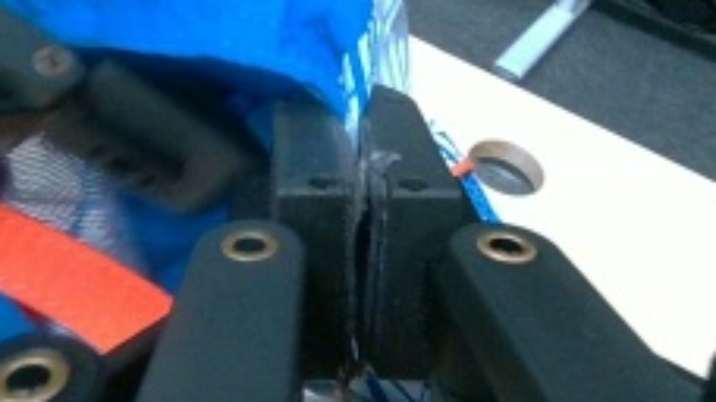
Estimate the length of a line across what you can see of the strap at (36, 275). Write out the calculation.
Physical span ≈ 1.4 cm
Endpoints: (21, 305), (59, 233)
Apparent span = √((59 − 21)² + (305 − 233)²) = 81 px
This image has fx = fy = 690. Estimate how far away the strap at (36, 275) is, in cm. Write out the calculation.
Depth = focal length × physical span / apparent span = 690 × 1.4 / 81 = 11.9 cm
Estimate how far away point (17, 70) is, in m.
0.099
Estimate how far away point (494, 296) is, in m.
0.062
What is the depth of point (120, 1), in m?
0.099
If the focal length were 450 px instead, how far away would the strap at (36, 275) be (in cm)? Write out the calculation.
Depth = focal length × physical span / apparent span = 450 × 1.4 / 81 = 7.8 cm
